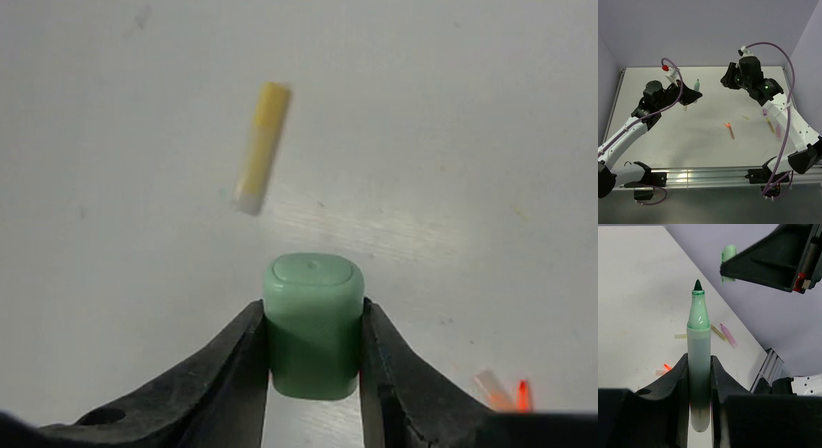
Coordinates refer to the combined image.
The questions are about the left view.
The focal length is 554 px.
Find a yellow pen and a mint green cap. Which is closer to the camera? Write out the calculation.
Yellow pen: pixel (261, 145), depth ≈ 49.3 cm
Mint green cap: pixel (313, 320), depth ≈ 12.3 cm
Compare the depths: 12.3 < 49.3
Closer: mint green cap
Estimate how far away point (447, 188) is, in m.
0.437
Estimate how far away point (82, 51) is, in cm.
60.6
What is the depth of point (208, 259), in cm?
51.7
